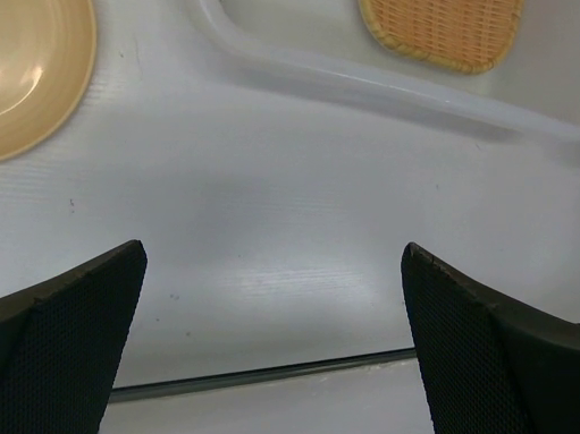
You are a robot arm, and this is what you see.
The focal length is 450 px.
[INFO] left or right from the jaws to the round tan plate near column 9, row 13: Left.
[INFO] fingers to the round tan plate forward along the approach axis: 222 mm.
